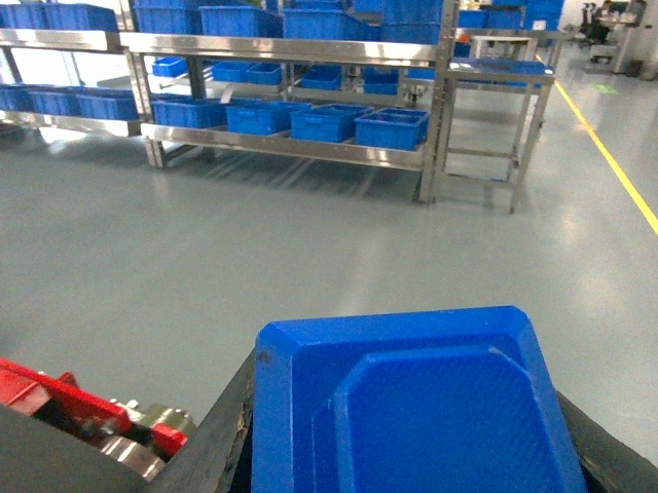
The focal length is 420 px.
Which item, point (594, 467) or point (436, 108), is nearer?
point (594, 467)

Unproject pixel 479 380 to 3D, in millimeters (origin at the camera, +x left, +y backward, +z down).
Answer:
(-22, -65, 19)

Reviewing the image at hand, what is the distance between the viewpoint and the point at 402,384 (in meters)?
0.063

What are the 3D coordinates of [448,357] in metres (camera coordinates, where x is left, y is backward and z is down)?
(-0.017, -0.065, 0.016)

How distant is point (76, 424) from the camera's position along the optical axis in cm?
49.8

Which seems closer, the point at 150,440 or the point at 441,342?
the point at 441,342

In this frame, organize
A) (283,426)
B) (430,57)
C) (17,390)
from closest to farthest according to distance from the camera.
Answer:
(283,426), (17,390), (430,57)

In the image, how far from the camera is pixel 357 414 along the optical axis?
61 mm

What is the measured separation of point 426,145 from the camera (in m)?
2.353

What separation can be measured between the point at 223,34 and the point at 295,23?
1.340ft

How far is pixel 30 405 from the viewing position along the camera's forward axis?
1.376ft

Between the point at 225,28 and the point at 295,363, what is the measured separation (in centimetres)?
257.0

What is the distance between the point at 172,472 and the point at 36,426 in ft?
1.564

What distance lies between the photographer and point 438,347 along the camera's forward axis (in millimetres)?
66

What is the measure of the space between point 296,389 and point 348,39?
249.1 cm

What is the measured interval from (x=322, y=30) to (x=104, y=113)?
1.611 m

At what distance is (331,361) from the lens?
0.065 m

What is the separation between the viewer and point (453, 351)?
0.217ft

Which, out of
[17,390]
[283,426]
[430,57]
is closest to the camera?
[283,426]

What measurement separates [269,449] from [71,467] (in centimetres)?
48.6

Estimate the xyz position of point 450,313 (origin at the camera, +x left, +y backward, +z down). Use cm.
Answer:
(-2.0, -7.4, 1.0)

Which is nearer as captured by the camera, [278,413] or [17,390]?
[278,413]

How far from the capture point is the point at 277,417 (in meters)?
0.062
